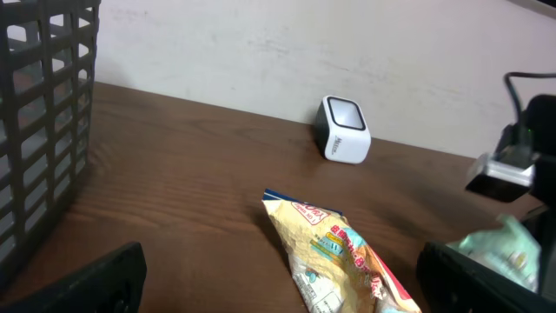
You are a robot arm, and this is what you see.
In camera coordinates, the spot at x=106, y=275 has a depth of 76 mm.
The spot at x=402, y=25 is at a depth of 553 mm.
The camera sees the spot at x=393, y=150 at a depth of 661 mm.
